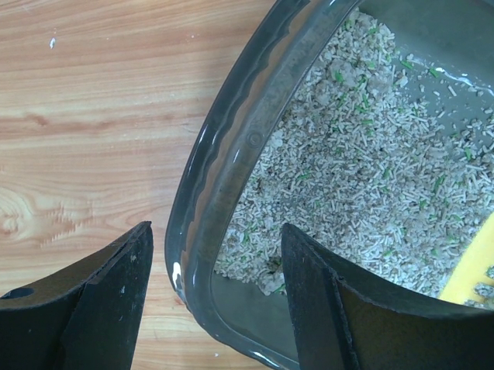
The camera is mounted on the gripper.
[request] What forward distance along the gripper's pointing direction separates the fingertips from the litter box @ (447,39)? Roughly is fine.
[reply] Around 14 centimetres to go.
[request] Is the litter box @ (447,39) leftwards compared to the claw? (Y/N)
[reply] N
